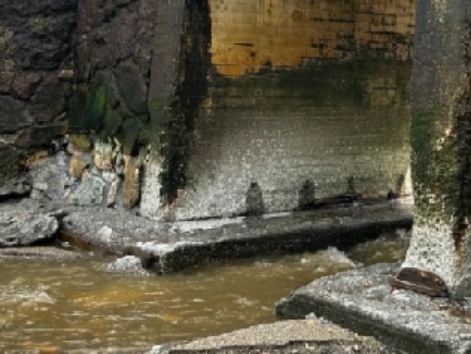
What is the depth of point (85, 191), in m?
7.391
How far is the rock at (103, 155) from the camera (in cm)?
746.1
